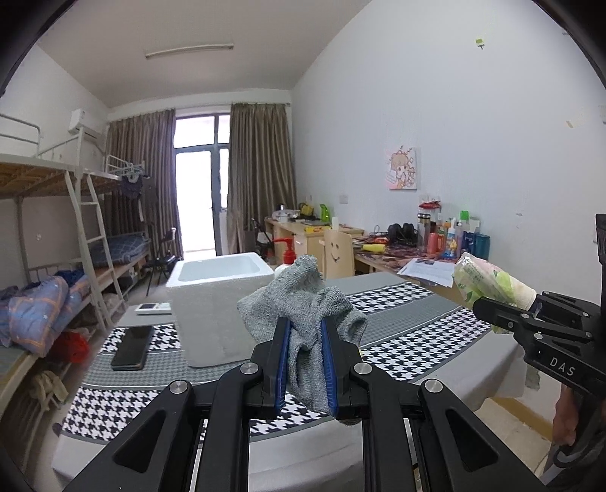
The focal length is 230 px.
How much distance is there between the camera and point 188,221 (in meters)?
3.57

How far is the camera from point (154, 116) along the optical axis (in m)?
2.73

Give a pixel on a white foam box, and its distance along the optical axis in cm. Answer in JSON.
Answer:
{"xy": [211, 291], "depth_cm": 33.7}

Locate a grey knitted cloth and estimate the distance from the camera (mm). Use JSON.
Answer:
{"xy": [303, 303], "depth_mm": 125}

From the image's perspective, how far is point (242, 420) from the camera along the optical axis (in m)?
0.06

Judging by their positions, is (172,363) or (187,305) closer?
(187,305)

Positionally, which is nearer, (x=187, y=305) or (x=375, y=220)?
(x=187, y=305)

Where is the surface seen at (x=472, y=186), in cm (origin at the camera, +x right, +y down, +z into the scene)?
(91.2, -42.2, 97.8)

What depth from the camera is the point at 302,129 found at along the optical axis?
3187mm

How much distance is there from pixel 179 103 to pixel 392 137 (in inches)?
141.01

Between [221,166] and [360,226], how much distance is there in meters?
2.71

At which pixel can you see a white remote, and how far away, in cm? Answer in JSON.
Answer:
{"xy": [153, 309], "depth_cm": 53.8}

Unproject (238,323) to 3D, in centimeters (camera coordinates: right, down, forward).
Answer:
(-11.0, 10.0, 36.7)

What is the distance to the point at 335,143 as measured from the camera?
234.0 centimetres

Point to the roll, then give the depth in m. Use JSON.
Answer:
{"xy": [489, 280], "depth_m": 0.141}

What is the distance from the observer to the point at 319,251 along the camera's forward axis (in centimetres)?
197.2

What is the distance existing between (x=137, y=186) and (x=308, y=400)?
3.19 metres

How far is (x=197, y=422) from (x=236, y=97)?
443.5cm

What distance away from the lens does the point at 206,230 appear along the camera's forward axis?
12.191 ft

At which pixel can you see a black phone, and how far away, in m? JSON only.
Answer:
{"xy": [130, 347], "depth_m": 0.369}

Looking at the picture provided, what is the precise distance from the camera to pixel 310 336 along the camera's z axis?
0.11m

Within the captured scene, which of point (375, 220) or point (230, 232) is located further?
point (230, 232)
